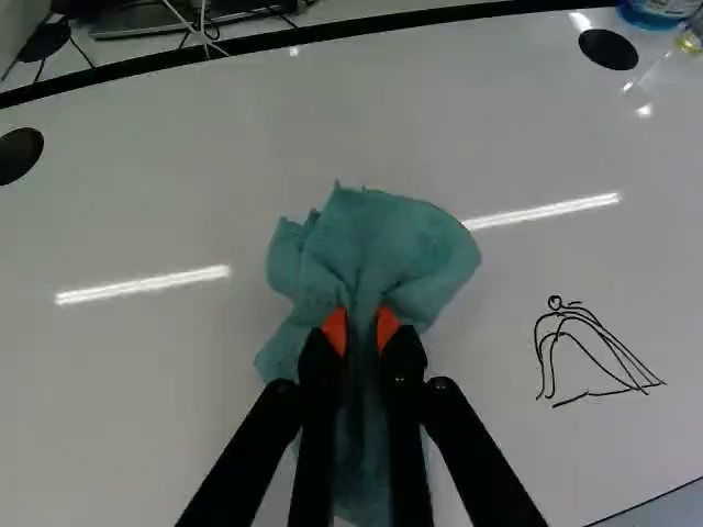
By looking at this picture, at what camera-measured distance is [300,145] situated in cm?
31.6

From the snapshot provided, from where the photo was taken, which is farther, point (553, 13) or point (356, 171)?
point (553, 13)

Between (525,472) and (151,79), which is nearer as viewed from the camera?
(525,472)

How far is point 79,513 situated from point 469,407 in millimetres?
334

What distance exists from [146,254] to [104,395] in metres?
0.139

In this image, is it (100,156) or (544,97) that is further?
(544,97)

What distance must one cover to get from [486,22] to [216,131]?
1.377 ft

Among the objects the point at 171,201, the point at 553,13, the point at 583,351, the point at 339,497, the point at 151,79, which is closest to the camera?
the point at 339,497

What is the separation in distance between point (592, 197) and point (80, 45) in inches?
28.63

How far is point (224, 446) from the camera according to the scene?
0.224 m

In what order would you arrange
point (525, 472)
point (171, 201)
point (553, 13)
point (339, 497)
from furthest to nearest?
point (553, 13), point (171, 201), point (525, 472), point (339, 497)

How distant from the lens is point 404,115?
12.96 inches

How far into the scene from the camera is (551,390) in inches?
9.31

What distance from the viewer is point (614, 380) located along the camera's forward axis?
0.782ft

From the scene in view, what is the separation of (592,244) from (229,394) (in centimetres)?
39.7

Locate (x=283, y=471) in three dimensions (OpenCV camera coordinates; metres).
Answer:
(-0.065, 0.167, 0.218)

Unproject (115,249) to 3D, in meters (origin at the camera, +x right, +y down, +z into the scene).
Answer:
(-0.261, -0.025, 0.275)

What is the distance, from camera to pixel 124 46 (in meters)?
0.360

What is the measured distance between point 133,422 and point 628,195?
0.563 m

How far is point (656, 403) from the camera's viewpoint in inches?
9.14

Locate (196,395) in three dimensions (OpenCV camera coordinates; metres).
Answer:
(-0.149, 0.111, 0.235)

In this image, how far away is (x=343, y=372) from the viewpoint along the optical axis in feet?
0.438

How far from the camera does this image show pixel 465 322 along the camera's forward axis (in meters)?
0.255
